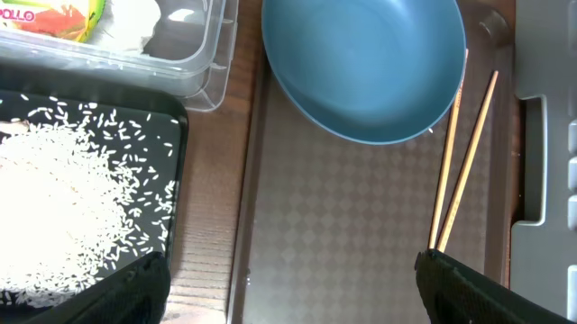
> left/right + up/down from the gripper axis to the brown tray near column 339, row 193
It's 4.9cm to the right and 8.7cm down in the gripper's frame.
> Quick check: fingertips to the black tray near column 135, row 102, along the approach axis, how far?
17.5cm or so.
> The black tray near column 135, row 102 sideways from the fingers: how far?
Best guess: 13.2cm to the left.
